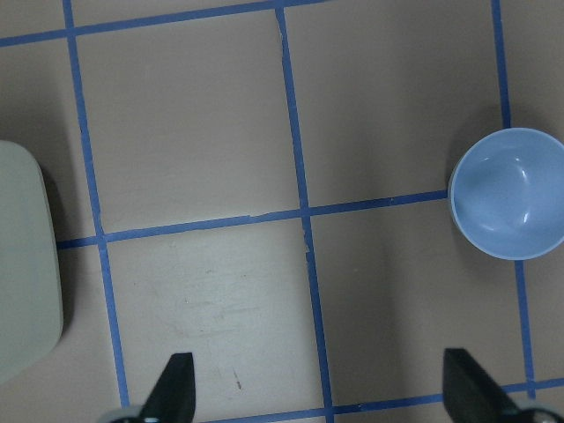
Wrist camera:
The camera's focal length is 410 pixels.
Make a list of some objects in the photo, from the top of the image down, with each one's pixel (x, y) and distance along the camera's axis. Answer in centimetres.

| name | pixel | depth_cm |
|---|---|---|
| light blue bowl | [506, 194] | 46.7 |
| white plastic container | [31, 318] | 42.1 |

